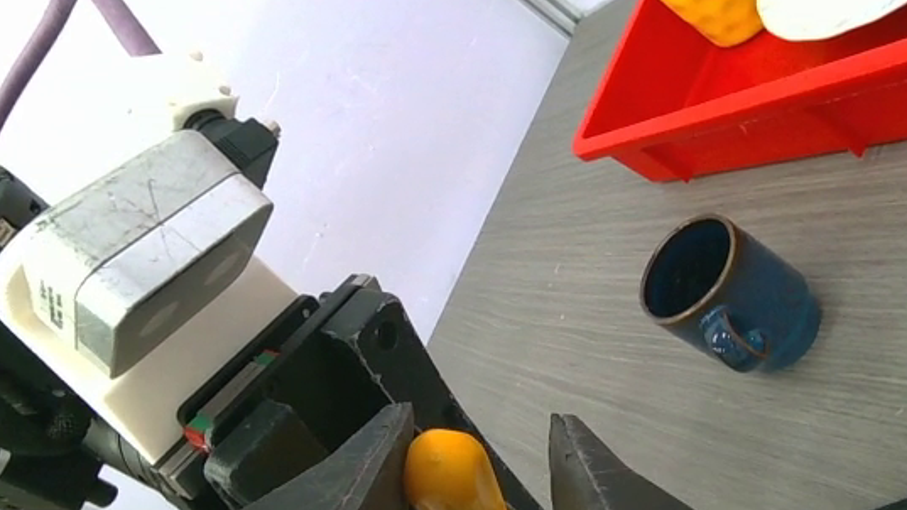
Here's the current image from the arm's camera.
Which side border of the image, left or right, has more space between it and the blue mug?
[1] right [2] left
2
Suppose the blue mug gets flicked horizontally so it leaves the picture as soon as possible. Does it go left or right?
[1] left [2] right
2
